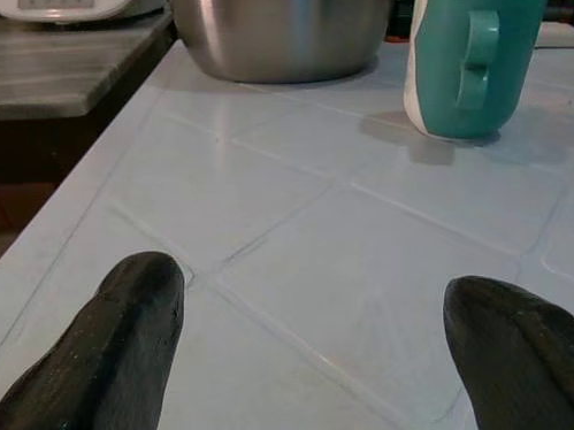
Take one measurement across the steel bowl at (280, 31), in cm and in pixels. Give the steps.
Physical span ≈ 21.2 cm
Edges: (178, 31), (384, 31)
Apparent span = 384 - 178 = 206 px
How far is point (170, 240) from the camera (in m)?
0.228
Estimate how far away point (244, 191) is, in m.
0.271
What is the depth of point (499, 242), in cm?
22.4
